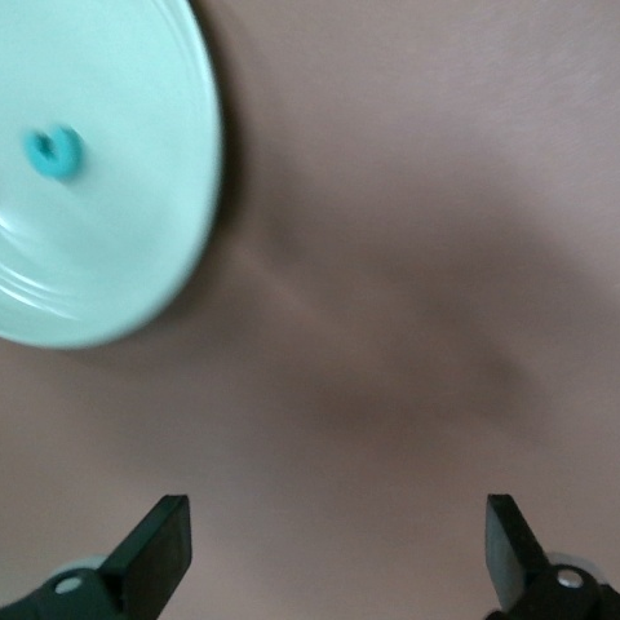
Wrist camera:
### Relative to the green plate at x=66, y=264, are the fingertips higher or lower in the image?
The fingertips are lower in the image.

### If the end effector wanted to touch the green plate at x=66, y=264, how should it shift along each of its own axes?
Estimate: 13.8 centimeters left, 8.0 centimeters up and 8.5 centimeters forward.

